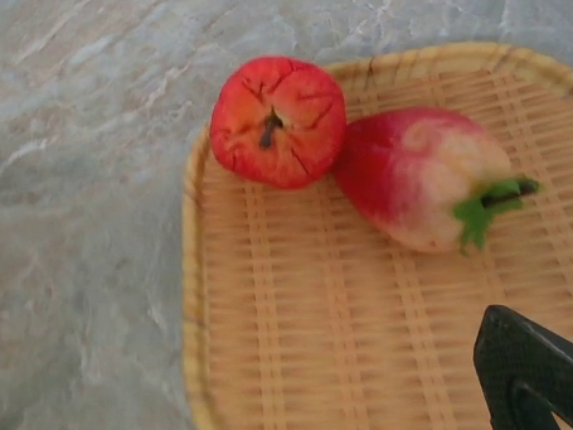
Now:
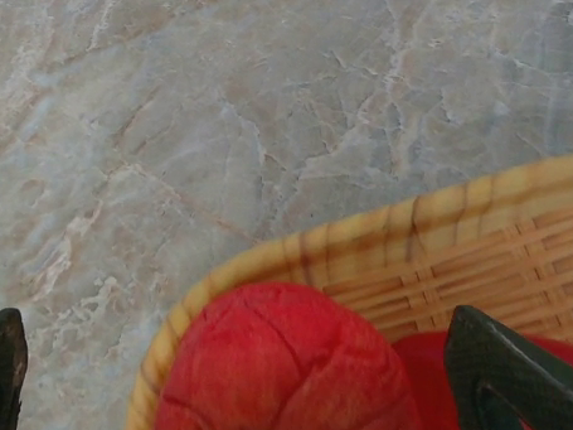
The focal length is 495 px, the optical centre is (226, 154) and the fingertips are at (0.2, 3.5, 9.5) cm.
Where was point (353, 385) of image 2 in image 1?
[315, 77]
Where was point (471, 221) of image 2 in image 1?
[404, 70]
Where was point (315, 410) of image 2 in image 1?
[296, 82]
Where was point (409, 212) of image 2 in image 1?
[369, 61]
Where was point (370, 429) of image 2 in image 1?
[319, 99]
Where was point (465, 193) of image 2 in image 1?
[401, 55]
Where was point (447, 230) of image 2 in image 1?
[390, 73]
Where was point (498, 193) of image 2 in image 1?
[419, 56]
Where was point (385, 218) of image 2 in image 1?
[355, 63]
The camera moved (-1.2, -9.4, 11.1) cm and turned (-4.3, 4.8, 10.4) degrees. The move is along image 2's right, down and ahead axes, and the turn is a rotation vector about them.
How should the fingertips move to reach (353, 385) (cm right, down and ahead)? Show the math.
Same point in image 1: (315, 77)
Lens distortion: small
With the camera's turn undone = (315, 77) rotated by (4.3, -4.8, -10.4) degrees = (255, 28)
Disparity in y = 28 - 385 = -357 px
Pixels from centre = 28 - 154 = -126 px
Depth = (focal length × move down - pixels from centre × move ahead) / disparity = (495 × (-9.4) - (-126) × 11.1) / (-357) = (-4653 - (-1398.6)) / (-357) = -3254.4 / (-357) = 9.1 cm
Right of the camera = (x - centre x) × depth / focal length = (353 - 226) × 9.1 / 495 = 2.3 cm
Down from the camera = (y - centre y) × depth / focal length = (385 - 154) × 9.1 / 495 = 4.2 cm
From the fingertips = (right, down, depth) - fingertips = (2.3, 4.2, 9.1) - (0.2, 3.5, 9.5) = (2.1, 0.7, -0.4) cm
Between the fingers? maybe
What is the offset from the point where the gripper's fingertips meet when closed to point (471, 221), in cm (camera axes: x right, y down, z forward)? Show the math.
Same point in image 1: (404, 70)
Lens distortion: small
With the camera's turn undone = (404, 70) rotated by (4.3, -4.8, -10.4) degrees = (340, 7)
Disparity in y = 7 - 221 = -214 px
Pixels from centre = 7 - 154 = -147 px
Depth = (focal length × move down - pixels from centre × move ahead) / disparity = (495 × (-9.4) - (-147) × 11.1) / (-214) = (-4653 - (-1631.7)) / (-214) = -3021.3 / (-214) = 14.1 cm
Right of the camera = (x - centre x) × depth / focal length = (471 - 226) × 14.1 / 495 = 7.0 cm
Down from the camera = (y - centre y) × depth / focal length = (221 - 154) × 14.1 / 495 = 1.9 cm
From the fingertips = (right, down, depth) - fingertips = (7.0, 1.9, 14.1) - (0.2, 3.5, 9.5) = (6.8, -1.6, 4.6) cm
Between the fingers? no
